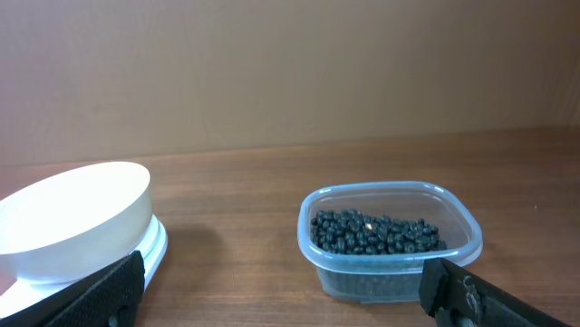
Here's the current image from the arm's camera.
- If the round plain white bowl at (75, 219) slid sideways at a constant speed, which way, right or left, would get it out of the photo sooner?
- left
- For a grab at the centre of this view, which way should the robot correct to get the round plain white bowl at (75, 219), right or left?
- left
